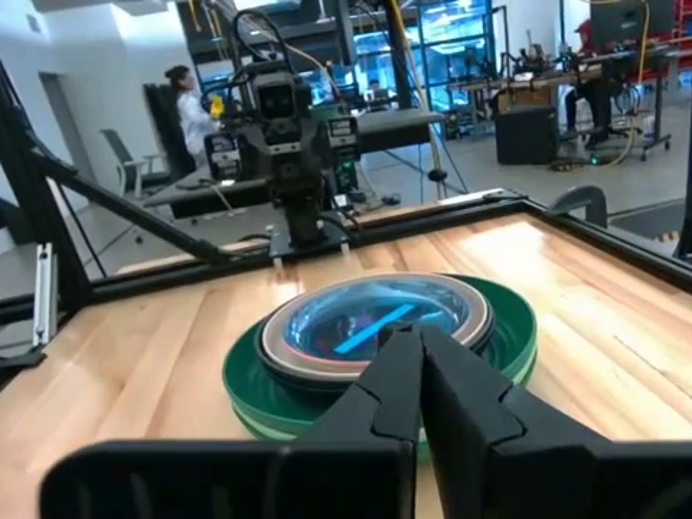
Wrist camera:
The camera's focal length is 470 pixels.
Who is nearer to the camera, the spot at pixel (668,116) or the spot at pixel (264,240)? Reply in plain English.
=> the spot at pixel (264,240)
Who is nearer to the camera, the spot at pixel (624,133) or the spot at pixel (139,404)? Reply in plain English.
=> the spot at pixel (139,404)
Who is nearer to the camera, the spot at pixel (578,332) or the spot at pixel (335,149)? Reply in plain English.
=> the spot at pixel (578,332)
Could you tell me how far apart the spot at pixel (547,438) and the spot at pixel (139,404) really are? Give it in cm. Reply in plain English.
=> The distance is about 46.8 cm.
How far from the camera would you say the spot at pixel (547,438) is? Give it in cm. Reply in plain English.
=> The spot at pixel (547,438) sits about 5.6 cm away.
The spot at pixel (264,240) to the spot at pixel (578,332), how far? Give it in cm. Reply in plain English.
=> My estimate is 62.1 cm.
